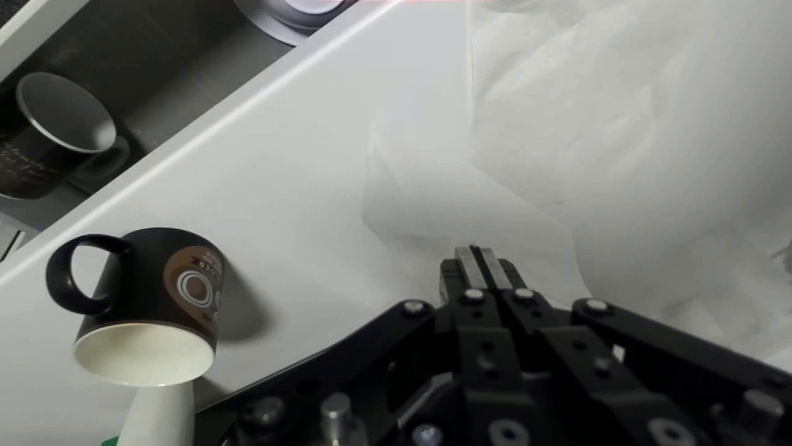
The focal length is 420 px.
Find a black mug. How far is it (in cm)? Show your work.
Pixel: (149, 291)
Edges: (131, 232), (145, 387)
Span in pixels = sqrt((145 - 131)^2 + (387 - 232)^2) = 156 px
Real span ≈ 11.7 cm
Distance from the camera = focal length * real span / span in pixels = 420 * 11.7 / 156 = 31.5 cm
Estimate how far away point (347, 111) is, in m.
0.288
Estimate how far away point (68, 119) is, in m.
0.415
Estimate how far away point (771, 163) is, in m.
0.404
